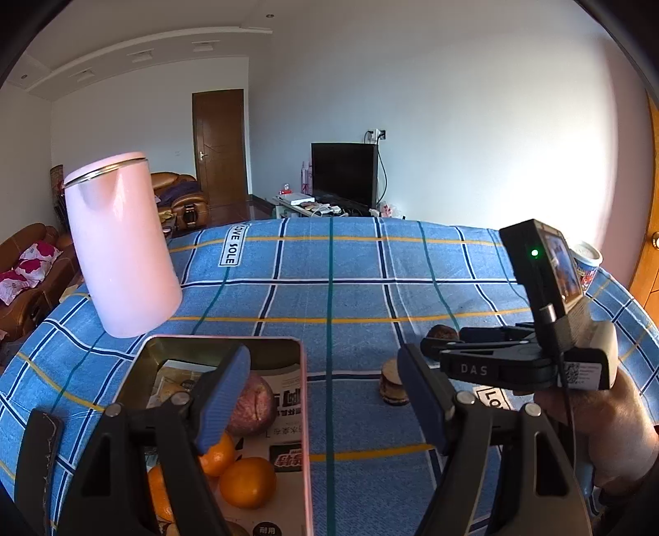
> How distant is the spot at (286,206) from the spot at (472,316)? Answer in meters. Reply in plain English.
Measured in 3D, the distance from the spot at (472,316) to the spot at (286,206) is 2.20 m.
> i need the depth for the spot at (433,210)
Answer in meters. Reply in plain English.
Measured from the camera, the spot at (433,210) is 1.38 m away.
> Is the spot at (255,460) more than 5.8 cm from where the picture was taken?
Yes
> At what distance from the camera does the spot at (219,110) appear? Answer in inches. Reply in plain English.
The camera is separated from the spot at (219,110) by 124 in.
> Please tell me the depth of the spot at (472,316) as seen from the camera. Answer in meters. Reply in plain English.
The spot at (472,316) is at a depth of 0.29 m.
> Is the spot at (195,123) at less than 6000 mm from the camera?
Yes
